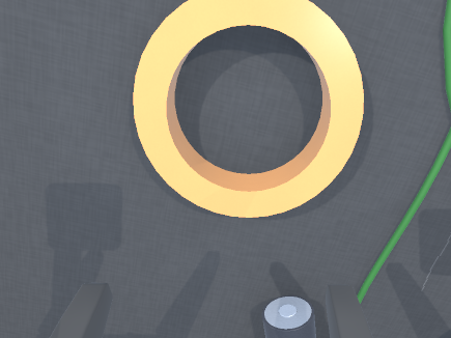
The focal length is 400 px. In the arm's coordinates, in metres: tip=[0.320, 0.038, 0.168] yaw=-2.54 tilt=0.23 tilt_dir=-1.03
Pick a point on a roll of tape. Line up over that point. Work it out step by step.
Roll of tape: at (216, 179)
Where the gripper would land: (232, 155)
Error right in the image ≈ -0.007 m
Error up in the image ≈ -0.007 m
Image right, in the arm's axes = (cos(yaw), sin(yaw)) = (cos(-2.54), sin(-2.54)) = (-0.824, -0.566)
Image up, in the arm's axes = (-sin(yaw), cos(yaw)) = (0.566, -0.824)
Move = error right * image right + error up * image up = -0.007 * (-0.824, -0.566) + (-0.007) * (0.566, -0.824) = (0.002, 0.010) m
Target = tip + move = (0.320, 0.038) + (0.002, 0.010) = (0.322, 0.048) m
Distance to move = sqrt(0.002^2 + 0.010^2) = 0.010 m
Already lined up (within 0.02 m)? 0.010 < 0.02, so yes
